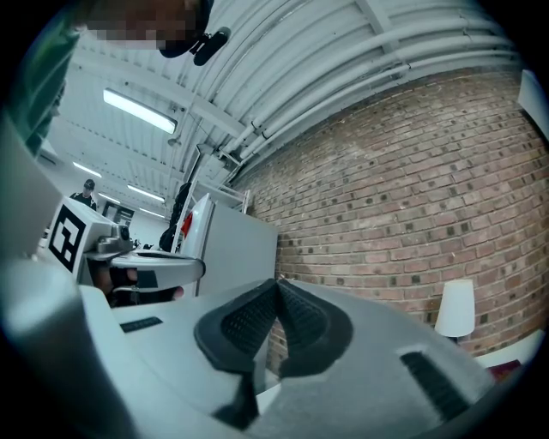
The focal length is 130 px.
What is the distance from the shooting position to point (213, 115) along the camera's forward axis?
1226 mm

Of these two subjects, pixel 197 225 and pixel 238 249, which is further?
pixel 238 249

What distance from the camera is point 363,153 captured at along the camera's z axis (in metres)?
0.70

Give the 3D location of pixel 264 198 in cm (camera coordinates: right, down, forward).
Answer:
(-12.6, -17.6, 133.3)

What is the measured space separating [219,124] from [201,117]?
394 mm

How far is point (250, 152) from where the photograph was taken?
4.905 feet

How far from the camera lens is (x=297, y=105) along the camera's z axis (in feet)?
3.09

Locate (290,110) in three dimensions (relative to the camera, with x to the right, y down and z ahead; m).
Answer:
(0.125, -0.967, 0.997)

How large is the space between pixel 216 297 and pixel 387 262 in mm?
687

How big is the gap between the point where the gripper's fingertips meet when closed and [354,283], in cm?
64.5

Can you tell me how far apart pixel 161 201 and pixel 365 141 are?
5217 millimetres

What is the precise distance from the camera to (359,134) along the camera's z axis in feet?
2.43

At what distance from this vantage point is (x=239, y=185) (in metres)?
1.95

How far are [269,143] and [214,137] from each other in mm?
943

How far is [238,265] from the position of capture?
2.145 feet

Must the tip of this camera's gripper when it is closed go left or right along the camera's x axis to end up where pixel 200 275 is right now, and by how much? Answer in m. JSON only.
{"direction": "left", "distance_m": 0.078}

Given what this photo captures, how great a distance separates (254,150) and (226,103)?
0.72 m

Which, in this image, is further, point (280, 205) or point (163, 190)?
point (163, 190)

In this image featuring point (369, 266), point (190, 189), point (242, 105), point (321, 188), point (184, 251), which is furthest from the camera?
point (242, 105)

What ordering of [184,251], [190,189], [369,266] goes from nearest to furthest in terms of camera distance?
[369,266] → [184,251] → [190,189]

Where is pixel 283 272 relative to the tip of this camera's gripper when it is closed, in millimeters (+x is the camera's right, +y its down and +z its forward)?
(54, 348, 763)

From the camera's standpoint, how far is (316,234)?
30.81 inches

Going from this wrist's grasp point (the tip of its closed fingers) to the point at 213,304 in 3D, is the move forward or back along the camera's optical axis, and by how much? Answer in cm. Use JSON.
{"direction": "back", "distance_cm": 4.4}

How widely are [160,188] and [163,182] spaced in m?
0.48

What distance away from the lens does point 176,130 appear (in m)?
1.30

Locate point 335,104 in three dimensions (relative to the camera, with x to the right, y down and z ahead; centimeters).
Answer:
(53.8, -101.6, 90.7)
